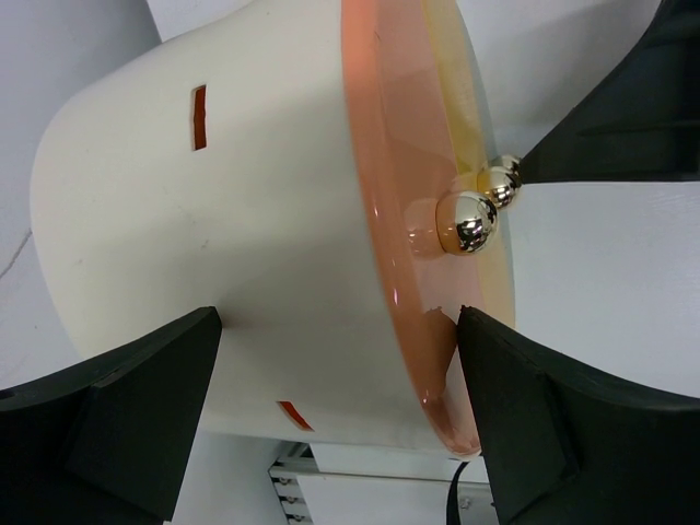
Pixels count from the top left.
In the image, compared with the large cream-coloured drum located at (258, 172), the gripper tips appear lower.
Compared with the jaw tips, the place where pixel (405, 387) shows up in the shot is lower.
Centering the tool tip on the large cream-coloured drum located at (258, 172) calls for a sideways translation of 21 mm to the left.
